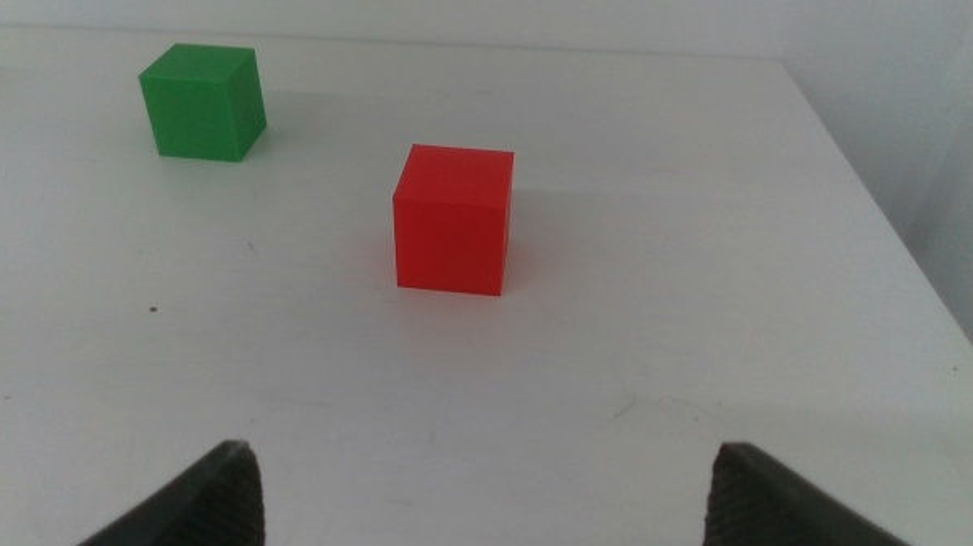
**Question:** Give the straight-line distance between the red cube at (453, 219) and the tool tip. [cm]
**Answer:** Approx. 22.0 cm

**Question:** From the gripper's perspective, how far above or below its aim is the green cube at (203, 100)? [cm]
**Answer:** 2.7 cm up

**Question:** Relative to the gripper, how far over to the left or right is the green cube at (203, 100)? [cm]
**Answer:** 14.9 cm to the left

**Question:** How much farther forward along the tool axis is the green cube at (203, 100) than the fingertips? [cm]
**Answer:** Approx. 33.6 cm

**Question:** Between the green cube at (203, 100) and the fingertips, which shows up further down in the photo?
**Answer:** The fingertips

